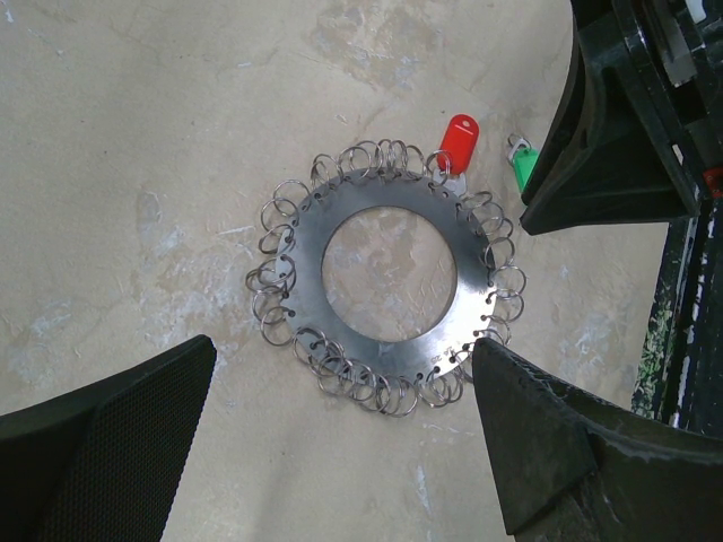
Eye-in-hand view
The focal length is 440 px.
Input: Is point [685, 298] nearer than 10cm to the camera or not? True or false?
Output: False
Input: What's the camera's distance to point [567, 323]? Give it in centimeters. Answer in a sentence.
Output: Seen from the camera, point [567, 323] lies at a depth of 29.3cm.
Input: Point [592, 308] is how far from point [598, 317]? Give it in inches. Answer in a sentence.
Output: The actual distance between point [598, 317] and point [592, 308] is close to 0.3in.
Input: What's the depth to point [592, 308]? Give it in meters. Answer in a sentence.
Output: From where the picture was taken, point [592, 308] is about 0.299m away.
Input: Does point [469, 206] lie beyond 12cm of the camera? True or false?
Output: True
